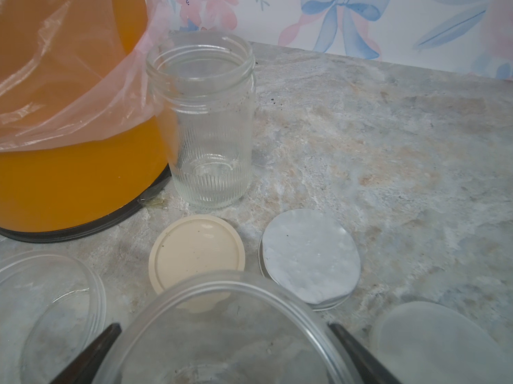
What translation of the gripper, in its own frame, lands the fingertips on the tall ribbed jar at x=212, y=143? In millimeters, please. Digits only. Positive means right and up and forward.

[-15, +50, +111]

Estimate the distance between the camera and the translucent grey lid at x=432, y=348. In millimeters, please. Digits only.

163

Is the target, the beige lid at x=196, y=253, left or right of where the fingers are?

left

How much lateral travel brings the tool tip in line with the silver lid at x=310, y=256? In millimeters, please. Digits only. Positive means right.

+67

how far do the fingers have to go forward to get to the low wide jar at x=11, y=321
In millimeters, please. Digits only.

61

